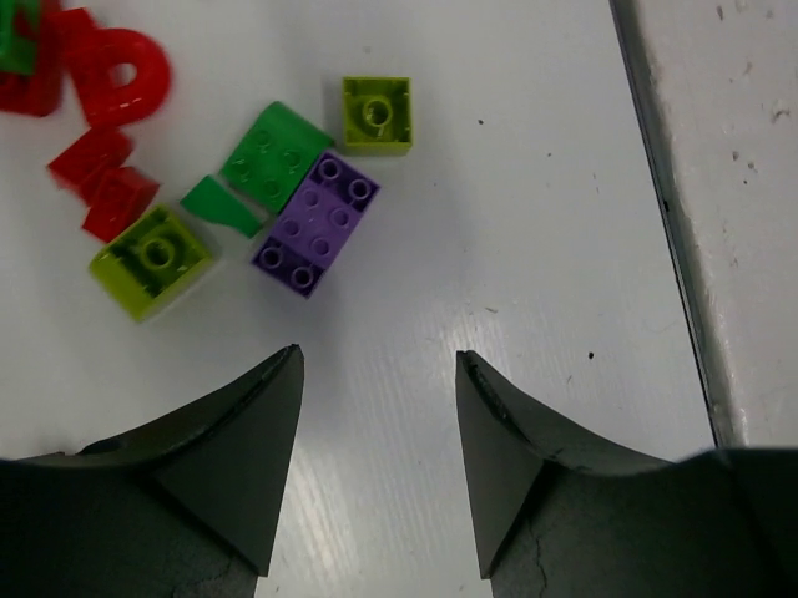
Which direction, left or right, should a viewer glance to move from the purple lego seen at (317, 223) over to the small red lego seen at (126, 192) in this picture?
left
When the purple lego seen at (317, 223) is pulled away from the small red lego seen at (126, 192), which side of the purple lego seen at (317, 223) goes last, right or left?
left
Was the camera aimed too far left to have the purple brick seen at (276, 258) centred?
no
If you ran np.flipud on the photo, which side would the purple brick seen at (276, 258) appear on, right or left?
left
